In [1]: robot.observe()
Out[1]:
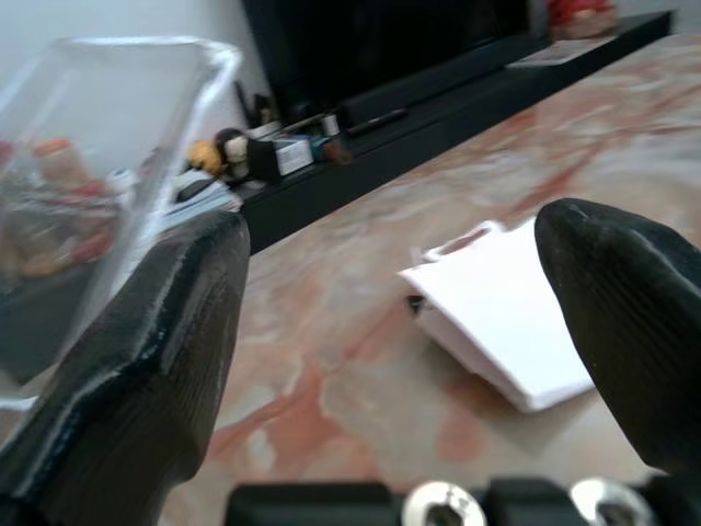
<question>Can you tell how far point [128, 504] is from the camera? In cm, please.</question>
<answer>6.1 cm</answer>
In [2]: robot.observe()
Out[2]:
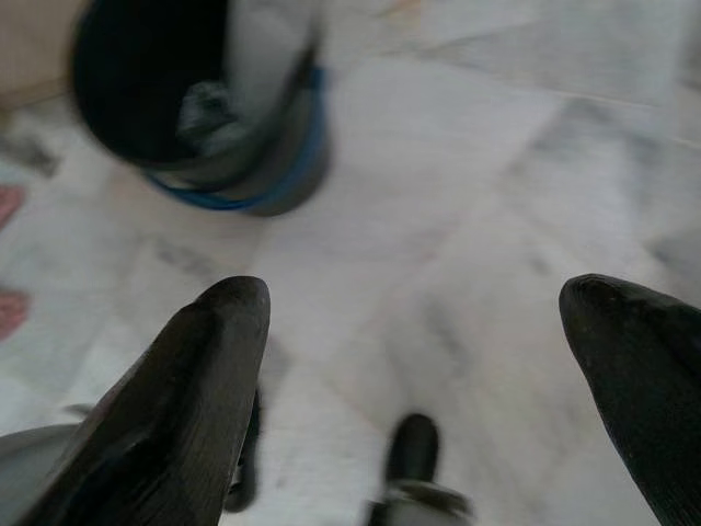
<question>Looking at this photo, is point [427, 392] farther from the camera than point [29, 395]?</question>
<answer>No</answer>
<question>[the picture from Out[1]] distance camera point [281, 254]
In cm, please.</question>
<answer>38.7 cm</answer>
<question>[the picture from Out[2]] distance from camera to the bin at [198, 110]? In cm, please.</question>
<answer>67.8 cm</answer>
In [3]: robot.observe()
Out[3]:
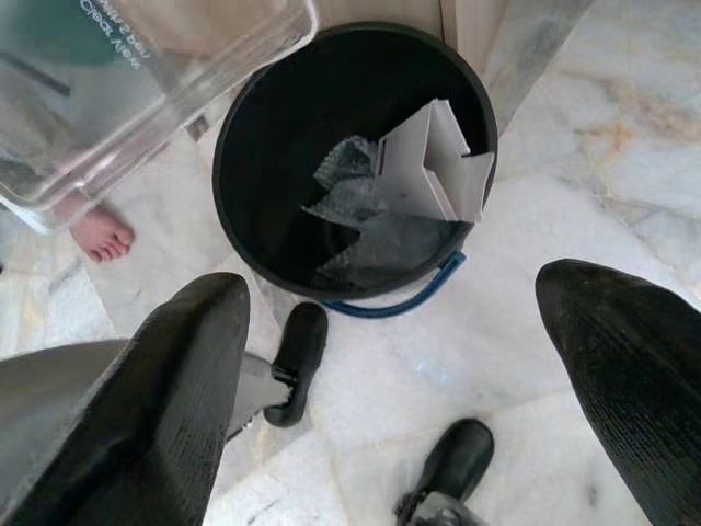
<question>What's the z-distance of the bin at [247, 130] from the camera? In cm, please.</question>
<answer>50.7 cm</answer>
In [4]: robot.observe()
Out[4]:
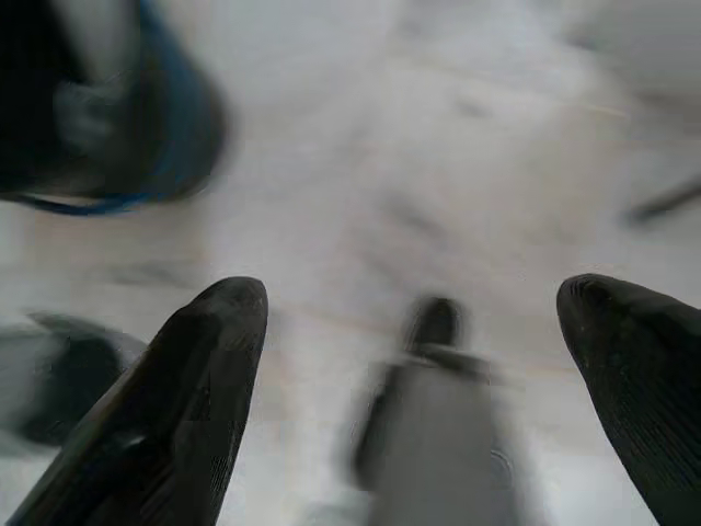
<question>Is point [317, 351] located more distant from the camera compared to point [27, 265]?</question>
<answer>No</answer>
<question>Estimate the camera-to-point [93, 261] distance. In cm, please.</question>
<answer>77.5 cm</answer>
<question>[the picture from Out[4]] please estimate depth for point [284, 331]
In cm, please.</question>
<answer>65.1 cm</answer>
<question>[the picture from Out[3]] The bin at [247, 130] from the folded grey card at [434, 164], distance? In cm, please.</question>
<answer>22.4 cm</answer>
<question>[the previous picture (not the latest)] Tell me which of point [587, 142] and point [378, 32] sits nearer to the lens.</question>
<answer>Point [378, 32]</answer>
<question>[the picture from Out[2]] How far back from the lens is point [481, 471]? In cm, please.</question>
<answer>59.7 cm</answer>
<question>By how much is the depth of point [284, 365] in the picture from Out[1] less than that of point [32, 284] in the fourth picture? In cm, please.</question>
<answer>52.2 cm</answer>
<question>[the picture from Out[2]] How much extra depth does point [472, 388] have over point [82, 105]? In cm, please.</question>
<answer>11.3 cm</answer>
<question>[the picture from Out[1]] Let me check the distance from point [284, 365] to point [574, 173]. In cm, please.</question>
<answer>27.8 cm</answer>
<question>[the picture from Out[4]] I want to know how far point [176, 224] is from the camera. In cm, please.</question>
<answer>73.5 cm</answer>
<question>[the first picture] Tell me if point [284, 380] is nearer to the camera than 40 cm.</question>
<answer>Yes</answer>
